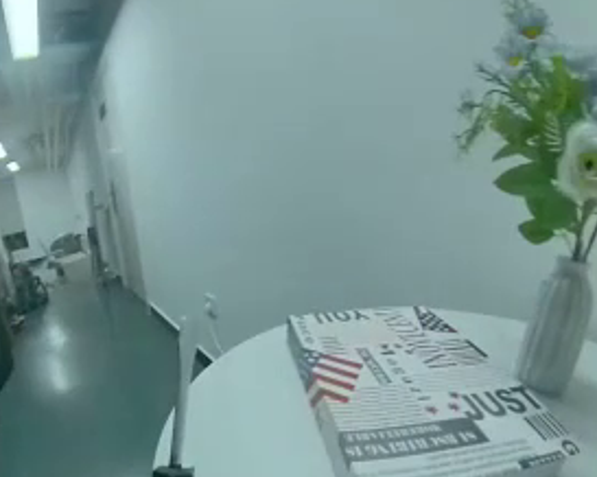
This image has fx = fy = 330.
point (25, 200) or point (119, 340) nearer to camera Point (119, 340).
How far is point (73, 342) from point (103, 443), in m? 1.22m.
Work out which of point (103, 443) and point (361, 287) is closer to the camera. Point (361, 287).
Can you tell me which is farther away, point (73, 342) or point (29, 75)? Point (29, 75).
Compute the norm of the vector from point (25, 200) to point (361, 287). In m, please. 3.91m.
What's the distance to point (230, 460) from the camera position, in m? 0.20m.
